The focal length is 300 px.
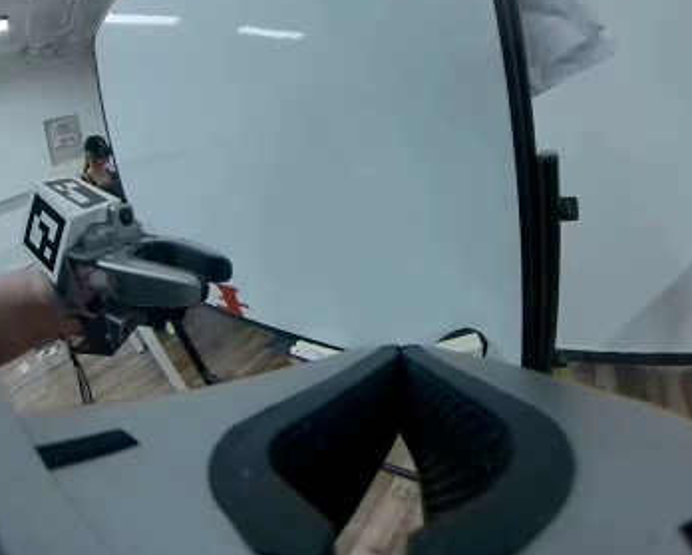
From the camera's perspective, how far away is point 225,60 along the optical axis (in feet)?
1.275

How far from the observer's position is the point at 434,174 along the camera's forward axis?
30.0 cm

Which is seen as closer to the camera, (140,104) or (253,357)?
(140,104)

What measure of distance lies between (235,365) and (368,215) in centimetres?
186.6

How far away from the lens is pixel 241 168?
0.481 metres

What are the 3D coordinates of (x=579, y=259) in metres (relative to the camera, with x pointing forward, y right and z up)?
(0.995, 0.931, 0.029)

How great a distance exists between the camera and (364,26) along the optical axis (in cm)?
25.2

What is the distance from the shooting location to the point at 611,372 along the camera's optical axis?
108.4cm

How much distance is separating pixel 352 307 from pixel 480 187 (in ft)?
0.917

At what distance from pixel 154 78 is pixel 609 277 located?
5.360 ft

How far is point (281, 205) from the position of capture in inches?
18.33

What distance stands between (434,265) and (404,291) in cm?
6.5

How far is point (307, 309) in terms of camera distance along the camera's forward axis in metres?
0.564

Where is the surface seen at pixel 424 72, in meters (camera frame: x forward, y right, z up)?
(0.247, 0.075, 0.204)

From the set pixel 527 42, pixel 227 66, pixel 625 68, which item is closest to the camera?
pixel 527 42

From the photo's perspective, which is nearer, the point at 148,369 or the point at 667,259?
the point at 667,259

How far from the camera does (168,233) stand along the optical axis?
81.4cm

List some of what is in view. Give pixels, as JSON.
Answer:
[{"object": "box", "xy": [458, 345]}]
